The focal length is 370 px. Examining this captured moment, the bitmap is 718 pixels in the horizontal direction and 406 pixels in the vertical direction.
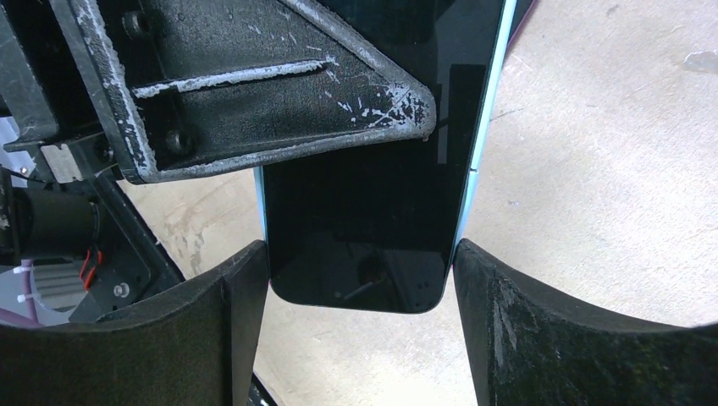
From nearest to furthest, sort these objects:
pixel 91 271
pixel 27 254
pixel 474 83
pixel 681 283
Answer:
pixel 474 83
pixel 681 283
pixel 27 254
pixel 91 271

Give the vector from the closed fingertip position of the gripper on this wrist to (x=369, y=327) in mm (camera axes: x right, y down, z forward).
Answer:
(4, 72, 120)

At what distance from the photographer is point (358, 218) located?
129mm

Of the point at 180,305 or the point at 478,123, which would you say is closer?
the point at 180,305

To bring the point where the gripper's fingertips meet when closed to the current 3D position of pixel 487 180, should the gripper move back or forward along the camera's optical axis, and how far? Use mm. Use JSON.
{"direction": "forward", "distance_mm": 98}

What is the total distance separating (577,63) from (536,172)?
2.95 inches

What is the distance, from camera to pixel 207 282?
0.096 metres

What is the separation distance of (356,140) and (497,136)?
0.172 metres

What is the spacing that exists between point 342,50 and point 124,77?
53 mm

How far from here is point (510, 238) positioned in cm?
24.1

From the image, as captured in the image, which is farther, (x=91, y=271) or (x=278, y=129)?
(x=91, y=271)

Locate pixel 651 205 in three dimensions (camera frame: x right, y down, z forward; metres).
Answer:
(0.170, -0.002, 0.216)

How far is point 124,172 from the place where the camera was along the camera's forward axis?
0.095 metres

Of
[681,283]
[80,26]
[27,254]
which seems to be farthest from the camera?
[27,254]

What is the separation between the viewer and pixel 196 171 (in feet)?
0.321

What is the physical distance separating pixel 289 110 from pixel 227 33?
0.024m

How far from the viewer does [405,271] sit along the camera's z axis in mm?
137

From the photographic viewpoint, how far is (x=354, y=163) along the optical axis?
0.393 feet

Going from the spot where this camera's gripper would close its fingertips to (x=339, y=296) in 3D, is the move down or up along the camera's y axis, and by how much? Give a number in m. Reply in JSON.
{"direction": "down", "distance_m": 0.019}

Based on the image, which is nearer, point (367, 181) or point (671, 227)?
point (367, 181)

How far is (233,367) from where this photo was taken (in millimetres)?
104

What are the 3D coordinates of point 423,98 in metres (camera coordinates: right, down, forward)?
(0.016, -0.031, 0.105)

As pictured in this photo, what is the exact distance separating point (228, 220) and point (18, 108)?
23.8 cm

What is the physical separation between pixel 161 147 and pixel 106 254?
1.054ft

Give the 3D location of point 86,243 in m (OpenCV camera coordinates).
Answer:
(-0.261, 0.032, 0.340)

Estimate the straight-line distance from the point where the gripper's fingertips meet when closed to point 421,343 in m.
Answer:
0.139

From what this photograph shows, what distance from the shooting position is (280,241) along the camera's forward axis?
13.7cm
